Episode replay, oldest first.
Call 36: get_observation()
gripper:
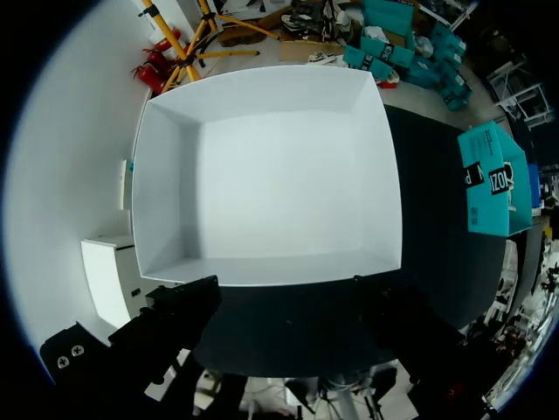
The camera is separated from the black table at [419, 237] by 344 millimeters.
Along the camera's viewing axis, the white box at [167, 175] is 296 millimeters out.
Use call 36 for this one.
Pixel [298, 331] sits 349 millimeters from the camera.
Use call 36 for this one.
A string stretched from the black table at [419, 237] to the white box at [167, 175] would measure 555 millimeters.
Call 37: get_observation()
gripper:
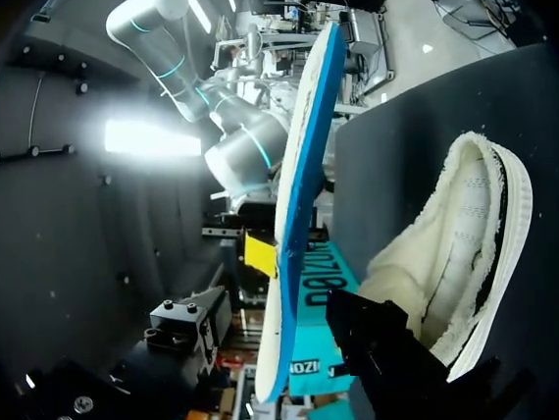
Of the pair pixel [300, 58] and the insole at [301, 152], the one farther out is pixel [300, 58].
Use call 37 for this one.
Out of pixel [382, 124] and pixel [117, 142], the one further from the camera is pixel [117, 142].
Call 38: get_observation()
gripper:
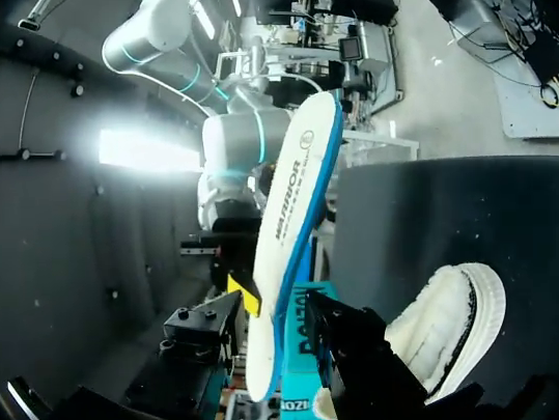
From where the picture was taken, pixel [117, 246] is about 2440 millimeters away.
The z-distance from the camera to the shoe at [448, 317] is 151 millimeters.
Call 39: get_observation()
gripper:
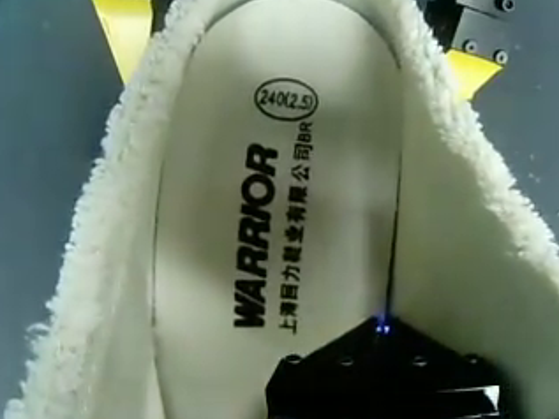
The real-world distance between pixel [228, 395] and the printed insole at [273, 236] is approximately 48 millimeters.
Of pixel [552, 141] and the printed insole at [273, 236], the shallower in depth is the printed insole at [273, 236].
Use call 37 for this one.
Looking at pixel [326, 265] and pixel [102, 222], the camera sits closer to pixel [326, 265].
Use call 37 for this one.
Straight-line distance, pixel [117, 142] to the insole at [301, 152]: 2020 millimeters.
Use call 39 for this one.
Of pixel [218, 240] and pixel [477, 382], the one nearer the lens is pixel [477, 382].
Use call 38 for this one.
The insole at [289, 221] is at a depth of 118 millimeters.
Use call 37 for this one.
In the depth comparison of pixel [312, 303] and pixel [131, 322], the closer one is pixel [312, 303].
